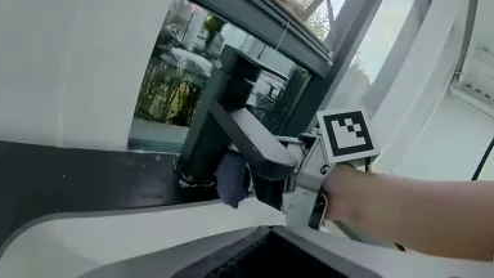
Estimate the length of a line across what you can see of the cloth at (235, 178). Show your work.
Physical size ≈ 4.3 cm
Opposite edges: (216, 178), (250, 178)
Size in pixels = 250 − 216 = 34 px
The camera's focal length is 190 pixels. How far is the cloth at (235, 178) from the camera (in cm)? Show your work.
Distance = focal length × physical size ÷ size in pixels = 190 × 4.3 ÷ 34 = 24.0 cm
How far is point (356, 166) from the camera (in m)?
0.225
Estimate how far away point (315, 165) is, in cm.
20.3
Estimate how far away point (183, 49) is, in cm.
57.9
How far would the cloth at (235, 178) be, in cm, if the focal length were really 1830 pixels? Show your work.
Distance = focal length × physical size ÷ size in pixels = 1830 × 4.3 ÷ 34 = 231.4 cm
